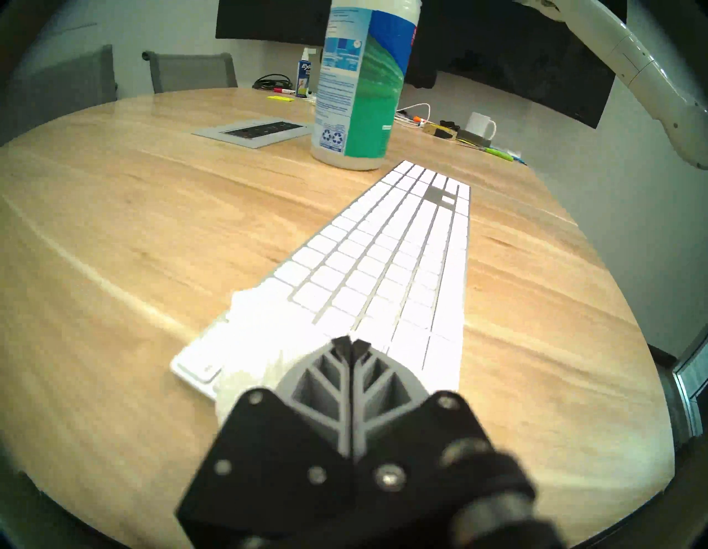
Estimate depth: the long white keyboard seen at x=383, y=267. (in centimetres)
Roughly 18.3 centimetres from the viewpoint.
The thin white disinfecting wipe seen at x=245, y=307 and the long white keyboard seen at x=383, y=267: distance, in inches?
They're about 3.7 inches apart.
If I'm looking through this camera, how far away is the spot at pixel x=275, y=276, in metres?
The spot at pixel x=275, y=276 sits about 0.151 metres away.
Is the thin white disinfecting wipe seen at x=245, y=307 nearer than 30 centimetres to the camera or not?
Yes.
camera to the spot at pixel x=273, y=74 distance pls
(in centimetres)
Approximately 117.7 centimetres.
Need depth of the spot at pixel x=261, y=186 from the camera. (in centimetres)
Roughly 26.3 centimetres.
